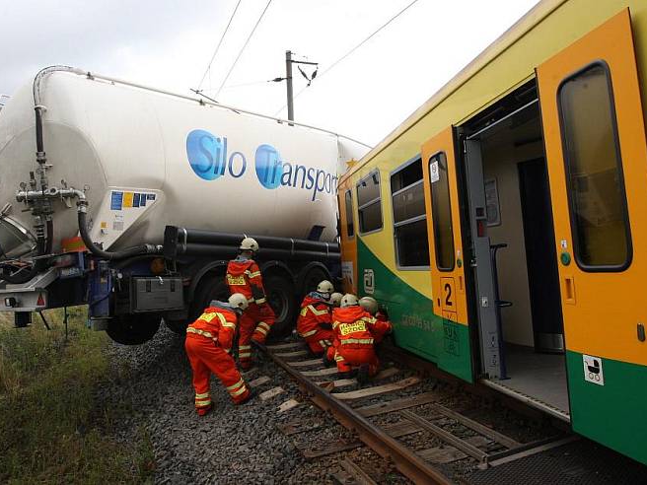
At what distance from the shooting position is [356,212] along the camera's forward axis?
6.87 metres

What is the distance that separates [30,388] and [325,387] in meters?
3.87

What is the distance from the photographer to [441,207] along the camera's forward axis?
4199 millimetres

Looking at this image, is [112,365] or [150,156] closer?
[150,156]

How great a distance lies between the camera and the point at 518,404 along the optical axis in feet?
12.3

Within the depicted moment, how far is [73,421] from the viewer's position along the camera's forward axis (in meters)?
5.00

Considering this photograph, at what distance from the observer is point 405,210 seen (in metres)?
5.09

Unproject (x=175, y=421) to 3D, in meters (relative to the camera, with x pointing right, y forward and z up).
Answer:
(-1.54, 4.80, -1.85)

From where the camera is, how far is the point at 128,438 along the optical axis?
470 centimetres

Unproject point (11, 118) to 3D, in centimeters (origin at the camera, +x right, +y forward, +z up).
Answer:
(-385, 566, 153)

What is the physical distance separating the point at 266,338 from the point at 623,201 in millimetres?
6050

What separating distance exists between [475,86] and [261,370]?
4204 millimetres

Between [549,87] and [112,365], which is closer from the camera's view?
[549,87]

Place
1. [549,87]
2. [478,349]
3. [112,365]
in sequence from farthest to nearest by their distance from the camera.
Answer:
[112,365] → [478,349] → [549,87]

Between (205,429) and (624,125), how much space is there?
4.11 m

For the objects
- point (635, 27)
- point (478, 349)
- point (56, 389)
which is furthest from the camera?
point (56, 389)

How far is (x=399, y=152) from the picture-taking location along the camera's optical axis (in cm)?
508

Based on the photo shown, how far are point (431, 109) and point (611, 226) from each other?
2.28 meters

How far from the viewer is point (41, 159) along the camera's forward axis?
5.21 m

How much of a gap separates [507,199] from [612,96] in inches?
120

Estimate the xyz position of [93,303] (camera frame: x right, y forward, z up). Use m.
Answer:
(-2.78, 5.58, -0.73)

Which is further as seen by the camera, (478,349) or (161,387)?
(161,387)

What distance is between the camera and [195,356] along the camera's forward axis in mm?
4967
